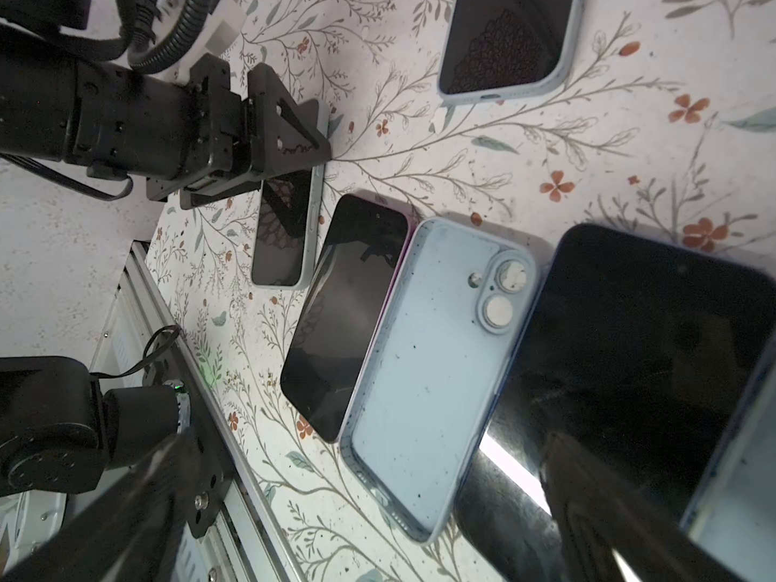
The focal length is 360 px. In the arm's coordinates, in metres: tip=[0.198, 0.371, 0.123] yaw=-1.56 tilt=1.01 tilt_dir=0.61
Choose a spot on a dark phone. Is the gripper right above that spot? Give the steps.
Dark phone: at (653, 321)
Where the gripper would land: (509, 421)
Offset right in the image ≈ 0.059 m
Offset up in the image ≈ 0.036 m
Image right, in the arm's axes = (cos(yaw), sin(yaw)) = (cos(-1.56), sin(-1.56)) = (0.011, -1.000)
Image up, in the arm's axes = (-sin(yaw), cos(yaw)) = (1.000, 0.011)
Move = offset right · image right + offset up · image up = 0.059 · (0.011, -1.000) + 0.036 · (1.000, 0.011) = (0.037, -0.059) m
New position = tip + move = (0.198, 0.371) + (0.037, -0.059) = (0.235, 0.312) m
Length of the move = √(0.037² + (-0.059)²) = 0.070 m
Lined up (within 0.02 m)? 0.070 ≥ 0.02, so no
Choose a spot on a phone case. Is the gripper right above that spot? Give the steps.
Phone case: at (438, 361)
Where the gripper would land: (509, 421)
Offset right in the image ≈ -0.037 m
Offset up in the image ≈ 0.025 m
Image right, in the arm's axes = (cos(yaw), sin(yaw)) = (cos(-1.56), sin(-1.56)) = (0.011, -1.000)
Image up, in the arm's axes = (-sin(yaw), cos(yaw)) = (1.000, 0.011)
Move = offset right · image right + offset up · image up = -0.037 · (0.011, -1.000) + 0.025 · (1.000, 0.011) = (0.025, 0.037) m
New position = tip + move = (0.198, 0.371) + (0.025, 0.037) = (0.223, 0.408) m
Length of the move = √(0.025² + 0.037²) = 0.045 m
Lined up (within 0.02 m)? 0.045 ≥ 0.02, so no
